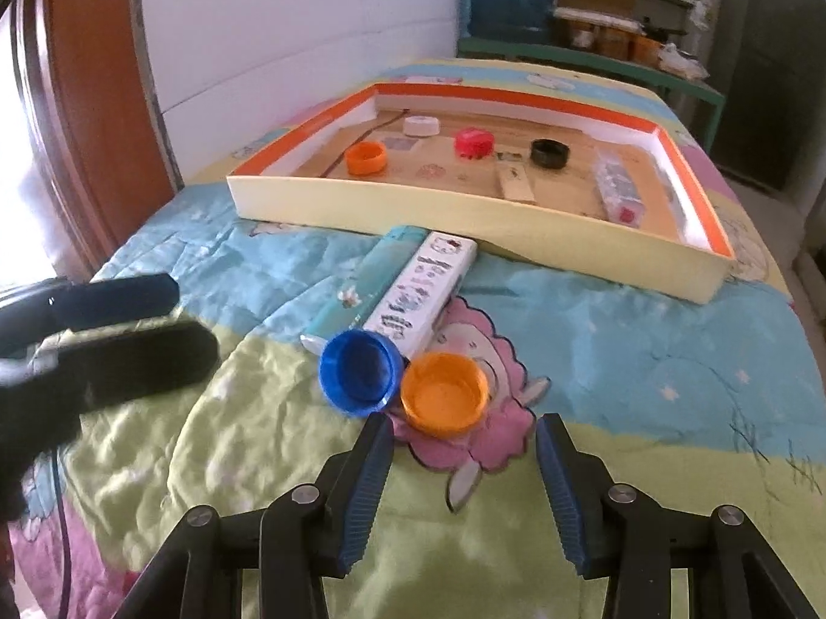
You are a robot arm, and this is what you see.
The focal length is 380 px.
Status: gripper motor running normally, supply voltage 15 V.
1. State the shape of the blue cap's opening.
Round
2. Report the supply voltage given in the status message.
15 V
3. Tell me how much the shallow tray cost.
Can't tell from the photo.
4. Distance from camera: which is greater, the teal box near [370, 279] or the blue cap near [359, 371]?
The teal box
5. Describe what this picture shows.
A black gripper reaches over a table with a colorful patterned cover, where bottle caps and small eraser-like blocks lie in front of a shallow tray holding more small items.
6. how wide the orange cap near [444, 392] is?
31 mm
